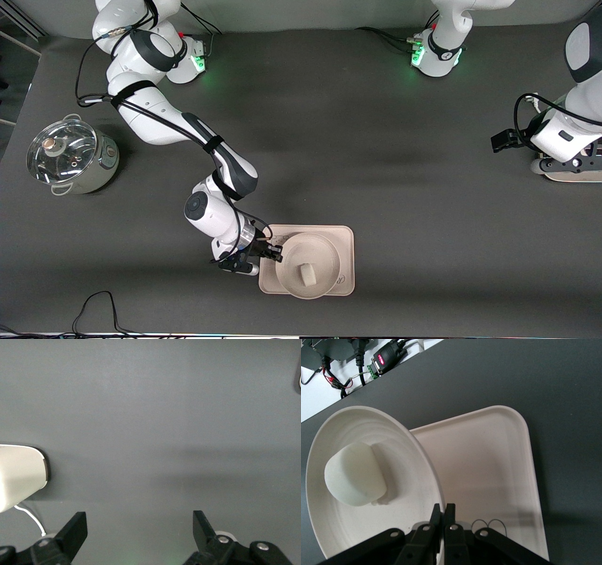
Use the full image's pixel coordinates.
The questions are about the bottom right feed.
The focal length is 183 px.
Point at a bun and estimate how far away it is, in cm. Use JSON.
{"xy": [353, 475], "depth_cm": 16.9}
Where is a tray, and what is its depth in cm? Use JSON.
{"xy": [489, 466], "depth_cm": 20.6}
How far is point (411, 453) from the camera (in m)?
0.167
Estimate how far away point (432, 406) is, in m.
0.260
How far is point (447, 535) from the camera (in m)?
0.110
